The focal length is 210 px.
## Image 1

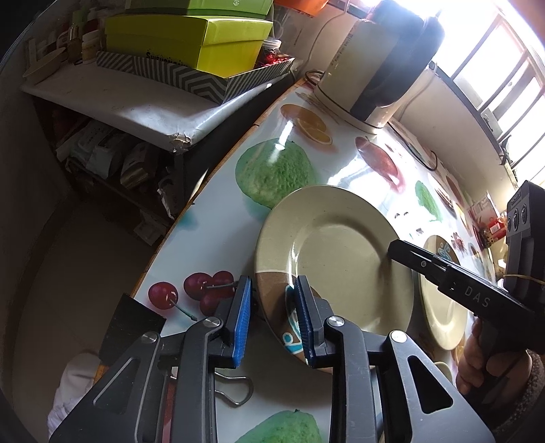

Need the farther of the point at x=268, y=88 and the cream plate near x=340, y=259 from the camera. point at x=268, y=88
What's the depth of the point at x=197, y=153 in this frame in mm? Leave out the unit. 205
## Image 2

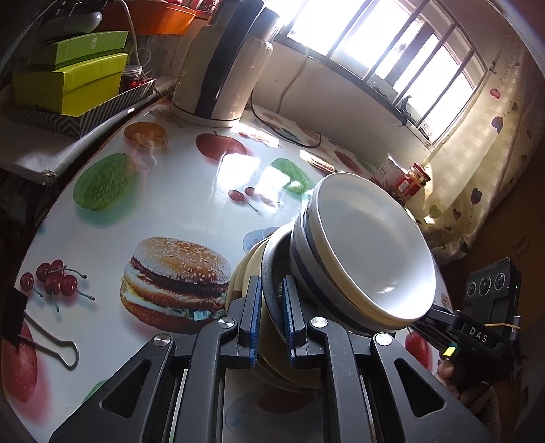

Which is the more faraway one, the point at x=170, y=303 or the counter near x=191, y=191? counter near x=191, y=191
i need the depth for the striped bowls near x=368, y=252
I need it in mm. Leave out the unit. 149
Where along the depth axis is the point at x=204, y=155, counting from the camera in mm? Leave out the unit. 265
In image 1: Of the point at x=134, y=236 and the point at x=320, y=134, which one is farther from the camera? point at x=134, y=236
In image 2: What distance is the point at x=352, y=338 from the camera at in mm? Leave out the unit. 69
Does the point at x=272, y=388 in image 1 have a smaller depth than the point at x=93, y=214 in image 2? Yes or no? Yes.
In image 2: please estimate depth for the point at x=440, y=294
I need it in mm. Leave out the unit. 353
